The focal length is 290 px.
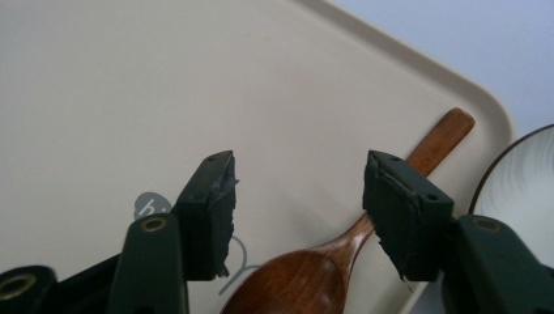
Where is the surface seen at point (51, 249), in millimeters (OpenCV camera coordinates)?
(-113, 46, 141)

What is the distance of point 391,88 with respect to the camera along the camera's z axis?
182 mm

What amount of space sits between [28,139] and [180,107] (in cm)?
9.3

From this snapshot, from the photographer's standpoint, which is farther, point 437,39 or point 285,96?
point 437,39

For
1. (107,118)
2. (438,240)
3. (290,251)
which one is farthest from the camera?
(107,118)

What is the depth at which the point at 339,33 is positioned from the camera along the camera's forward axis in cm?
20.5

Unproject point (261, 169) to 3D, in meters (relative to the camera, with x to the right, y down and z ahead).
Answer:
(-0.008, 0.007, 0.158)

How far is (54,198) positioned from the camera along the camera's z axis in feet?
0.504

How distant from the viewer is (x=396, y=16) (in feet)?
0.714

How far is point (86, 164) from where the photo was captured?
0.532ft

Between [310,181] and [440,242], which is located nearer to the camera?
[440,242]

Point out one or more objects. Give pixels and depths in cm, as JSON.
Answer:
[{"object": "wooden spoon", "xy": [437, 140], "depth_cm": 15.8}, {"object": "beige tray", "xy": [131, 98], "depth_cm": 18.3}]

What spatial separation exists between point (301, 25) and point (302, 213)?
0.463ft

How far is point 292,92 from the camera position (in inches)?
7.17

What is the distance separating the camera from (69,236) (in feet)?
0.473

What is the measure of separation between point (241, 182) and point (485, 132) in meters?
0.144

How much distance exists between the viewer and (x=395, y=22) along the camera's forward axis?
0.215 meters

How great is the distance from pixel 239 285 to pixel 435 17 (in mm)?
233
